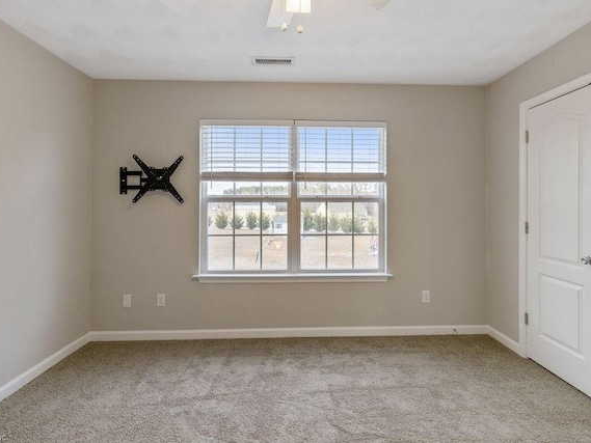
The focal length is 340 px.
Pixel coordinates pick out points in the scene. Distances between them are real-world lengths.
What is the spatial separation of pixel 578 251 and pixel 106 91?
167 inches

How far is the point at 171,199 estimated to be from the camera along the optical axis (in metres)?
3.37

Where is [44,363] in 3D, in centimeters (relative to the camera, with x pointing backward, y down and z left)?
(-273, 113, 200)

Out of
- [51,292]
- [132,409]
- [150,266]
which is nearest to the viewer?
[132,409]

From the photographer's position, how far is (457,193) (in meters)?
3.45

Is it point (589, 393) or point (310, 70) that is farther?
point (310, 70)

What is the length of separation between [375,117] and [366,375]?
2.40 meters

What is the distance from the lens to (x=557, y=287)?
8.46 ft

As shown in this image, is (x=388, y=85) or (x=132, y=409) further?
(x=388, y=85)

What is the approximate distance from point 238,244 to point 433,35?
247 cm

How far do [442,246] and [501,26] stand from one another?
77.4 inches

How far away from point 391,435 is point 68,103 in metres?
3.57

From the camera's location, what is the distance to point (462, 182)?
11.3 feet

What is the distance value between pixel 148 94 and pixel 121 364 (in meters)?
2.49

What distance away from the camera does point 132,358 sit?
2953mm

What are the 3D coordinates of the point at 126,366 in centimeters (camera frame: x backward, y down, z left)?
(-280, 119, 139)

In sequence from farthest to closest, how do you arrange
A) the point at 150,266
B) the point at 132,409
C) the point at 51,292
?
the point at 150,266 → the point at 51,292 → the point at 132,409

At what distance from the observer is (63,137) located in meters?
2.96

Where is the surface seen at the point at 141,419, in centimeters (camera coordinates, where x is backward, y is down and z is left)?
(-210, 122, 95)

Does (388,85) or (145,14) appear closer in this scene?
(145,14)

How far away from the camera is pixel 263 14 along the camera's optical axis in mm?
2232

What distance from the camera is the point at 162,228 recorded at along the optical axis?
336 cm

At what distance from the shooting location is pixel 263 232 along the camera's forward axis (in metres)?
3.46
